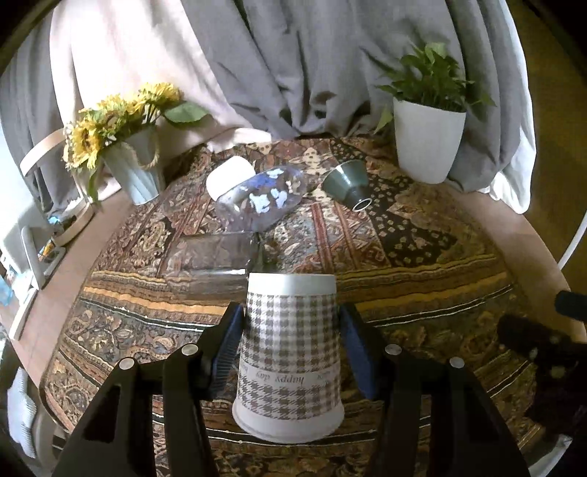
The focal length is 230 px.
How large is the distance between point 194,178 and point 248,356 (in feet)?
1.568

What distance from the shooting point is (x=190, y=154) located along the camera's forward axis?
0.509m

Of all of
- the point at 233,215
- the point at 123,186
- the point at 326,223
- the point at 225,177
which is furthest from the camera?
the point at 123,186

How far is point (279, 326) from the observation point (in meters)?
0.101

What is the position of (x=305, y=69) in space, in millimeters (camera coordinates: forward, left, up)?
(360, -29, 373)

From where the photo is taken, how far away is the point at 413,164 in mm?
352

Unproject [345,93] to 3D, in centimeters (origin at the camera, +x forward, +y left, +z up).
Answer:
(34.4, -10.2, 29.5)

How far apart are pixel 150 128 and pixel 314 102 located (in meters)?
0.352

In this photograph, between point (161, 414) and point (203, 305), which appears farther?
point (203, 305)

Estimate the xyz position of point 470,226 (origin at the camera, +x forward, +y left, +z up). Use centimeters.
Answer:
(26.2, -27.4, 3.4)

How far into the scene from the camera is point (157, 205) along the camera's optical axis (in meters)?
0.410

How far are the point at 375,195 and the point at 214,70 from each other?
474 millimetres

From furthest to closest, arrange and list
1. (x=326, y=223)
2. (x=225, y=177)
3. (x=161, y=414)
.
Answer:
1. (x=225, y=177)
2. (x=326, y=223)
3. (x=161, y=414)

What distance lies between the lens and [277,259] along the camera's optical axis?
26.1 cm

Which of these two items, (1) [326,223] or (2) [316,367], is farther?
(1) [326,223]

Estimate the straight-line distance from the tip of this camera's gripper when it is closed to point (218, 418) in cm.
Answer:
12.0

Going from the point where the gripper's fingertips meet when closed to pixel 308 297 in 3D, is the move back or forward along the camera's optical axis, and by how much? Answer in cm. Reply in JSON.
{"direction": "back", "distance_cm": 2.6}

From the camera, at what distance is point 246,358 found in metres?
0.104

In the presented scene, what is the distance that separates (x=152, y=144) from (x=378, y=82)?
515 millimetres

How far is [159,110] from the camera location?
0.380m

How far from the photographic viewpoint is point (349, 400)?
0.143 m

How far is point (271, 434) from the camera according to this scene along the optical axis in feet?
0.264

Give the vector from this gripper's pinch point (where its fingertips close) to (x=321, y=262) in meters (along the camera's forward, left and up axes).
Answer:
(0.122, -0.034, 0.020)

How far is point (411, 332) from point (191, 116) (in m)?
0.516

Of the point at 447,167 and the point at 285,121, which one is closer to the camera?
the point at 447,167

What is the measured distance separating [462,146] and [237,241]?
440mm

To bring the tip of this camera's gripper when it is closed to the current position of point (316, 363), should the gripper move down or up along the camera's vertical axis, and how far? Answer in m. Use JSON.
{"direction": "down", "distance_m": 0.020}
